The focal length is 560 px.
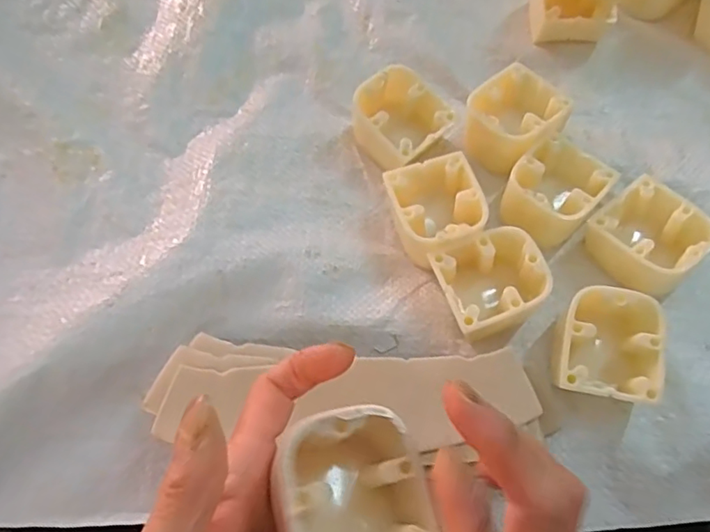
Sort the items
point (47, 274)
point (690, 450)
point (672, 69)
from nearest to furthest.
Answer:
point (690, 450)
point (47, 274)
point (672, 69)

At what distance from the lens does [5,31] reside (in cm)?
42.3

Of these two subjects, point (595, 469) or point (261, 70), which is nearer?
point (595, 469)

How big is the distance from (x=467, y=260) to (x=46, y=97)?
30.6cm

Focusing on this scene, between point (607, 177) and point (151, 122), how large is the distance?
0.295 meters

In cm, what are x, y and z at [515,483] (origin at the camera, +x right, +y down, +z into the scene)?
(5.0, 6.7, 17.0)

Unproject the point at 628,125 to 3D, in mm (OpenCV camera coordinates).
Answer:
(184, -94, 376)

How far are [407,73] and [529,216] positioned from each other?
0.388 ft

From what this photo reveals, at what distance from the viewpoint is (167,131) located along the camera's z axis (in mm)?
382

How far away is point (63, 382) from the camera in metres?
0.293

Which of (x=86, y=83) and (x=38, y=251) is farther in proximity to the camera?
(x=86, y=83)

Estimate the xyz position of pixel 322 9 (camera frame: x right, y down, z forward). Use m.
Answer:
(-0.024, -0.192, 0.427)

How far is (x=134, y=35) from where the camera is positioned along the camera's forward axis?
42.1cm

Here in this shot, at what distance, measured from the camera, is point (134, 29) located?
422 mm

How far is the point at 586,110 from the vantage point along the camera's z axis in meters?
0.383

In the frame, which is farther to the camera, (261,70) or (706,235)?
(261,70)

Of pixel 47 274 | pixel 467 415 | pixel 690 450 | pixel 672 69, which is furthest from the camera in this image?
pixel 672 69

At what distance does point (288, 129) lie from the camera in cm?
37.1

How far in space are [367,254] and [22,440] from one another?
20.8cm

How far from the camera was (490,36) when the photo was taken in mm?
409

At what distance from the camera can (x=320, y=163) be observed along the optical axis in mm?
362

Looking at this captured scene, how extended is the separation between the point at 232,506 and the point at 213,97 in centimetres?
28.8

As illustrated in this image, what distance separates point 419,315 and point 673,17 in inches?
11.67
